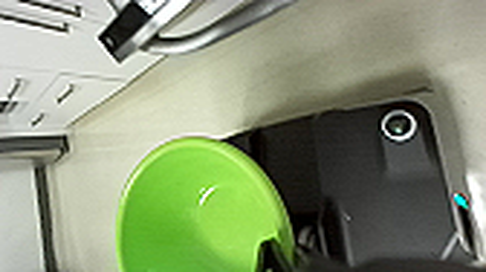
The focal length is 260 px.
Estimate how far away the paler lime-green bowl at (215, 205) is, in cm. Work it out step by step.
Real size ≈ 11.3 cm
Edges: (122, 205), (282, 205)
Size in pixels = 282 − 122 = 160 px
Depth = focal length × real size ÷ size in pixels = 260 × 11.3 ÷ 160 = 18.4 cm
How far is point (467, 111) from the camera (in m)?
0.65
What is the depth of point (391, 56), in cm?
74.5
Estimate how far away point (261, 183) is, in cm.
17.4
